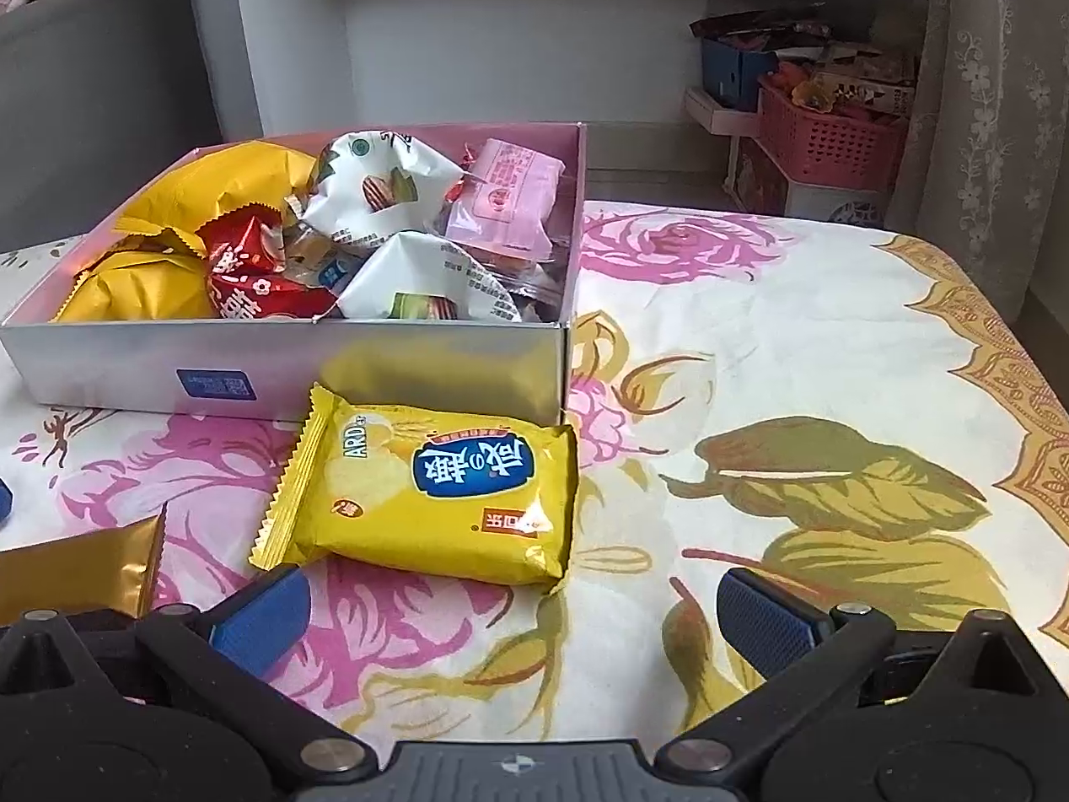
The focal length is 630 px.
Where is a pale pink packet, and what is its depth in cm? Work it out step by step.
Pixel: (501, 207)
Opposite edges: (464, 187), (550, 211)
Apparent size = √((550 - 464)² + (211 - 187)²) = 89 px
Real size ≈ 3.4 cm
Distance from the camera = focal length · real size / apparent size = 630 · 3.4 / 89 = 24.1 cm
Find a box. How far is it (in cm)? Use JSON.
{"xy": [206, 368], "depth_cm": 20.2}
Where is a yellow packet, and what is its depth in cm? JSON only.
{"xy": [393, 486], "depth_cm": 16.9}
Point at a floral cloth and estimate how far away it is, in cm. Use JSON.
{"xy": [810, 406], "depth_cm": 21.7}
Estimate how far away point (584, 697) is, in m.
0.147
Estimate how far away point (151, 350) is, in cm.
20.0
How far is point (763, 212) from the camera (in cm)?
91.5
